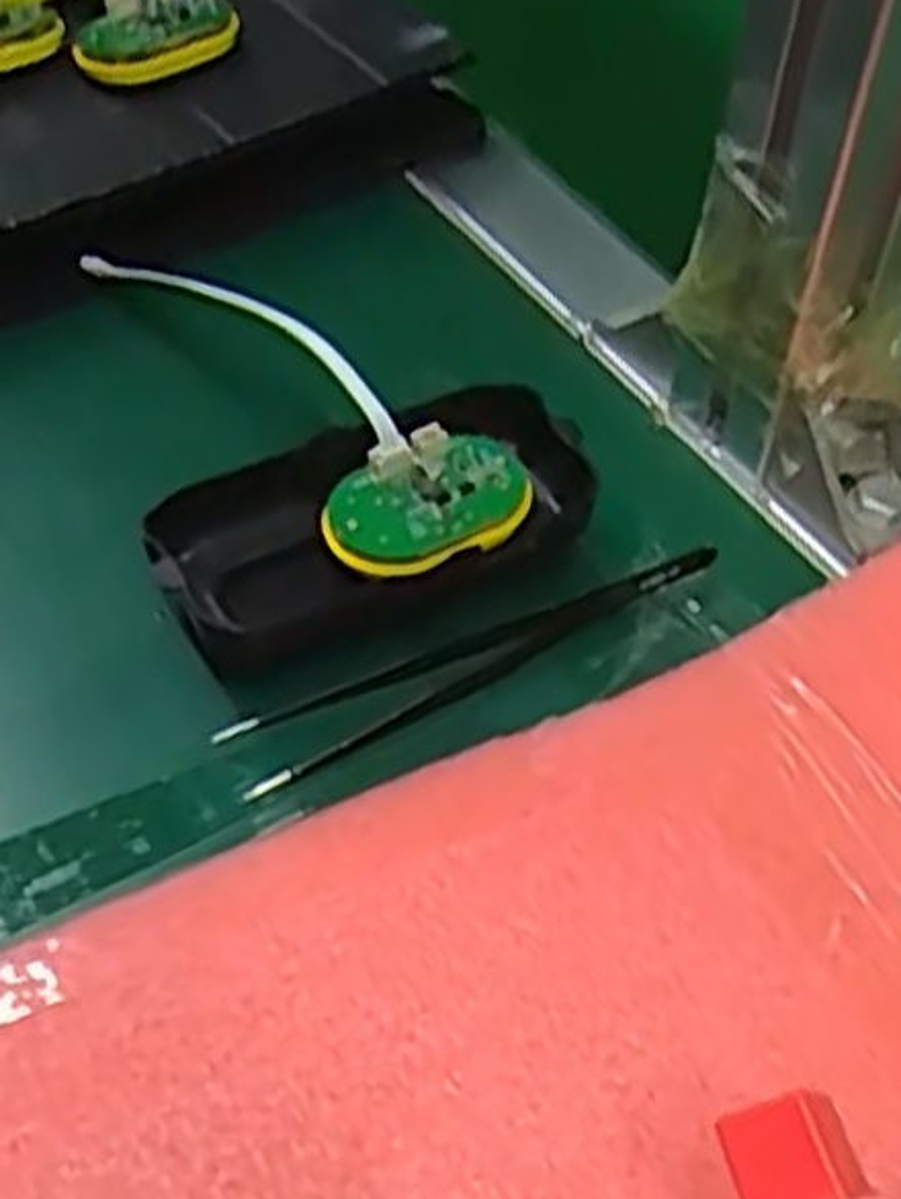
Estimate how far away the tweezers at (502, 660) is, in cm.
35.0
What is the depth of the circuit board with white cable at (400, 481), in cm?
37.3
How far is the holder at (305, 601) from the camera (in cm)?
36.1
